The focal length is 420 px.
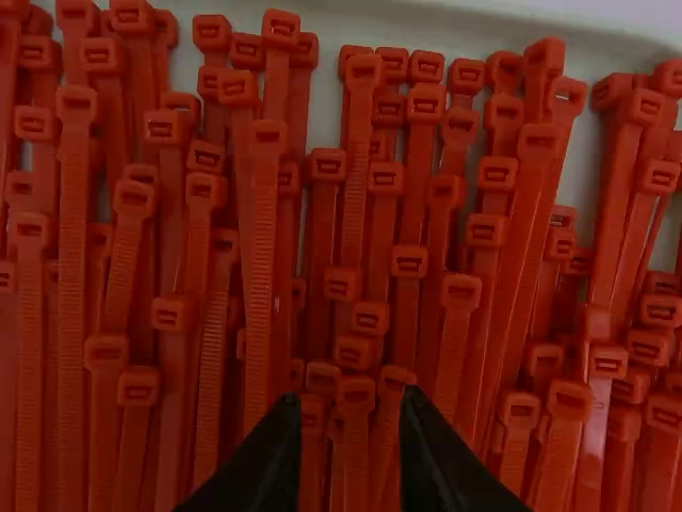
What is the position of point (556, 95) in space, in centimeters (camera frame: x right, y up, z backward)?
(5.2, 4.2, -10.4)

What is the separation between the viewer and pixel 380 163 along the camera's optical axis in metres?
0.106

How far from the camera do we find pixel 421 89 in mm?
106

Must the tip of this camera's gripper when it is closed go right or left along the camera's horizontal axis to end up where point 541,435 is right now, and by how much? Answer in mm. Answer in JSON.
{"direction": "right", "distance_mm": 47}

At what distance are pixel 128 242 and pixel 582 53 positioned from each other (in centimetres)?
12.8

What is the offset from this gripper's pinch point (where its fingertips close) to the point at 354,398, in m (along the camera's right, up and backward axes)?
(0.001, 0.000, -0.008)

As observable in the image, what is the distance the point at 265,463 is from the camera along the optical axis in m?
0.066

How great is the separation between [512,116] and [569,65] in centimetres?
2.4

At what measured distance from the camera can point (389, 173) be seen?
0.105 m

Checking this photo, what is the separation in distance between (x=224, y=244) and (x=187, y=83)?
0.046 meters

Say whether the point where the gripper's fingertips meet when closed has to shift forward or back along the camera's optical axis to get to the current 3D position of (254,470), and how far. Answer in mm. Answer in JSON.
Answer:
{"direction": "back", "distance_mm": 33}

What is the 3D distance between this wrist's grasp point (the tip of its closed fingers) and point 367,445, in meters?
0.015

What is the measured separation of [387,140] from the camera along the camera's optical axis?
0.356ft

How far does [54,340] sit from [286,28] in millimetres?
98

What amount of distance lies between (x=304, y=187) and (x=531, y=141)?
0.058 meters

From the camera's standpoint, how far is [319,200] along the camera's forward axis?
4.24 inches

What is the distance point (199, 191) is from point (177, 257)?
0.017 metres

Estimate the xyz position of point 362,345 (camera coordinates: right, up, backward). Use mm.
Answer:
(3, -21, -104)

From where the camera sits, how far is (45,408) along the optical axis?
105 mm

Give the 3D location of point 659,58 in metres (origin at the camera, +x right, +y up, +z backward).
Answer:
(0.082, 0.054, -0.110)

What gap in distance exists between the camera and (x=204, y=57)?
110mm

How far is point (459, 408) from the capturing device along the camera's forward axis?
0.340 feet
